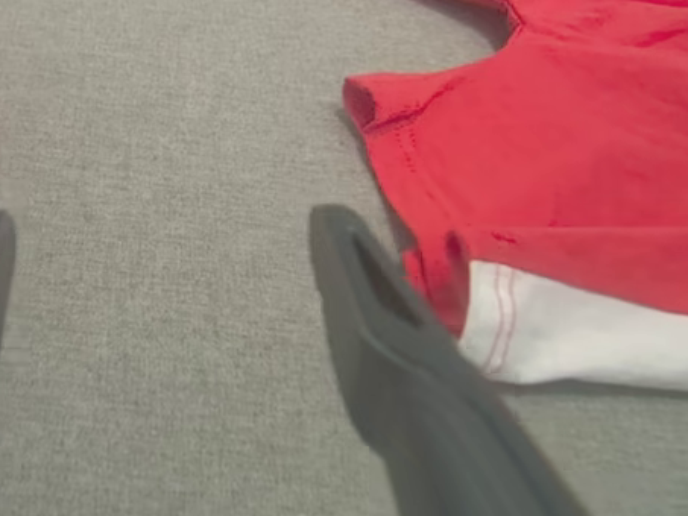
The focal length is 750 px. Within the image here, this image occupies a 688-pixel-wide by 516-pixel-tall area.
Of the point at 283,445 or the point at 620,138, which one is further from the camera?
the point at 620,138

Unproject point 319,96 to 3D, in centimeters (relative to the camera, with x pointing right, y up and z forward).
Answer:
(-0.9, 5.8, 27.3)

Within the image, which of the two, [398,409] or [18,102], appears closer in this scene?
[398,409]

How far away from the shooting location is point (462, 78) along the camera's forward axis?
0.278 m

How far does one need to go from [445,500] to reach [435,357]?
1.4 cm

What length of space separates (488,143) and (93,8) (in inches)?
6.14

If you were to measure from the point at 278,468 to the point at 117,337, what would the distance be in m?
0.050

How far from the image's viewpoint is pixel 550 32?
1.023 ft

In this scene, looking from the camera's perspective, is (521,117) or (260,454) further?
(521,117)

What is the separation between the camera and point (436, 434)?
3.03 inches

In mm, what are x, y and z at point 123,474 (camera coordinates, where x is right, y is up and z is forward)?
(-51, -51, 178)

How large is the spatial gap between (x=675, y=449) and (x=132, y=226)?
0.517 feet

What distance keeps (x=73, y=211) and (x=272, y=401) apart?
76 mm

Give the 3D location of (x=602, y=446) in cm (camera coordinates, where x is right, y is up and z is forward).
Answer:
(6.5, -4.8, 22.5)

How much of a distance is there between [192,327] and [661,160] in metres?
0.180

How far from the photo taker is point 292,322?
0.212 m

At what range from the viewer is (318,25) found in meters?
0.306

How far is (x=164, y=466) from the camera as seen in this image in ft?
0.595

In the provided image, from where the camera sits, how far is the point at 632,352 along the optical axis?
0.235 m

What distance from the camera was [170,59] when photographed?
263mm

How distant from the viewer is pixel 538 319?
222 millimetres

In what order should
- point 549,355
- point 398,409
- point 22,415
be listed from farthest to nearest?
point 549,355, point 22,415, point 398,409

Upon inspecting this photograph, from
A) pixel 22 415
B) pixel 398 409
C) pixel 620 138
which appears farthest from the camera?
pixel 620 138
